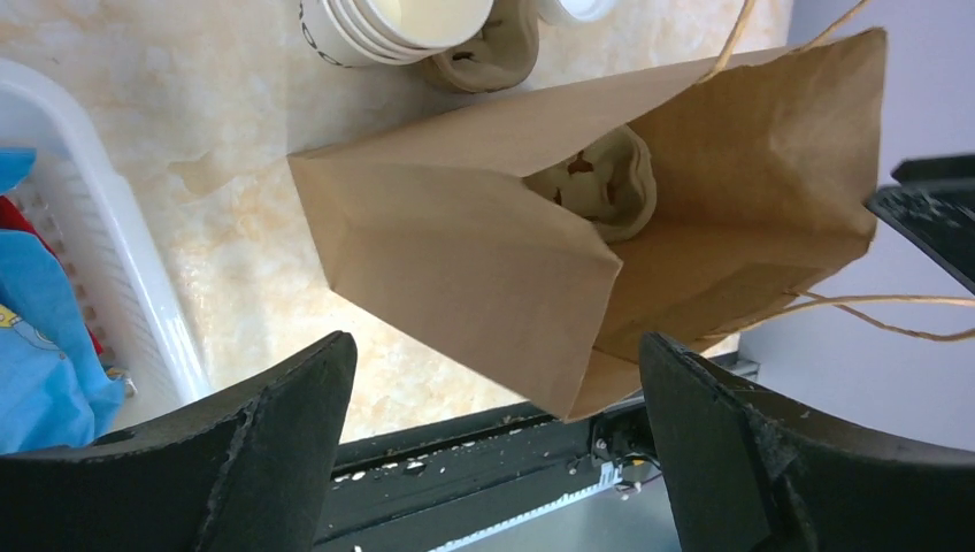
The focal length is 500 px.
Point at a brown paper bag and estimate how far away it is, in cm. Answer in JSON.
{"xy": [465, 259], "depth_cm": 23.2}
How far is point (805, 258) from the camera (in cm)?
29.9
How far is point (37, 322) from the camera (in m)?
0.287
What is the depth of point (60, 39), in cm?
30.8
